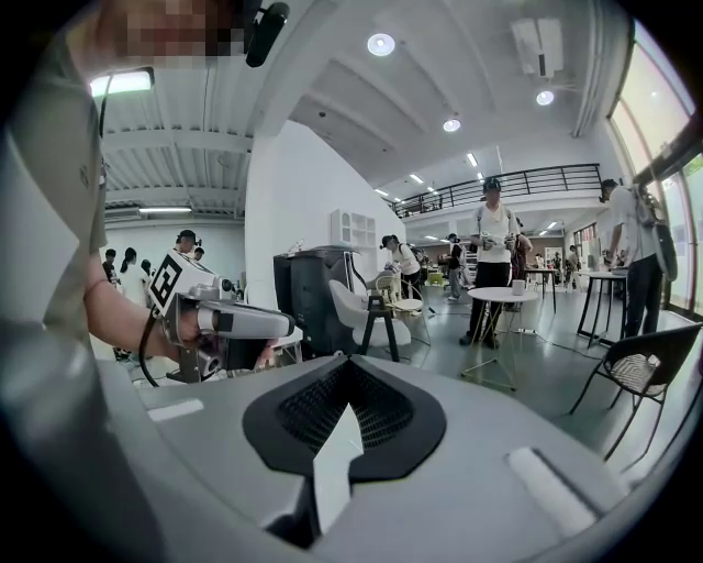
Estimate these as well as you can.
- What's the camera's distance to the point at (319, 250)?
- 136.5 centimetres
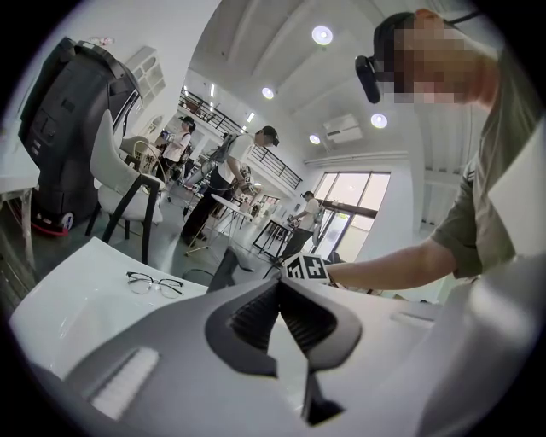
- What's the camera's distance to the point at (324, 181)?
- 621.9 centimetres
